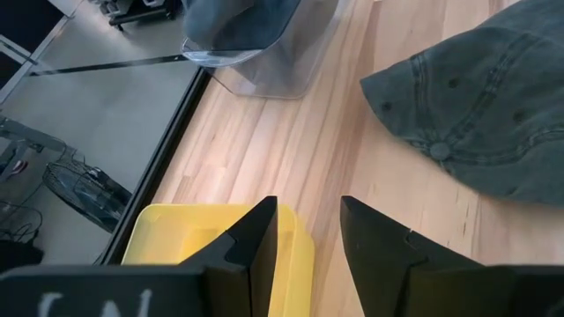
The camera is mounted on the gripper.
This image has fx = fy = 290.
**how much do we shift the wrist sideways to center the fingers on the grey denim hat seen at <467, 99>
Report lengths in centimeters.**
It comes to 15.4 centimeters right.

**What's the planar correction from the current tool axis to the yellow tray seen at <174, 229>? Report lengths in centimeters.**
Move 13.9 centimeters left and 13.4 centimeters down.

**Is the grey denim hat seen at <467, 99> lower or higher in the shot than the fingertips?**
In the shot, the grey denim hat seen at <467, 99> appears higher than the fingertips.

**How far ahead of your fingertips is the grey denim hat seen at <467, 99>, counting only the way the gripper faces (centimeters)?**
16.2 centimeters in the pointing direction.

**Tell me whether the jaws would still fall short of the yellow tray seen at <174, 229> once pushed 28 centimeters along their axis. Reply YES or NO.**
NO

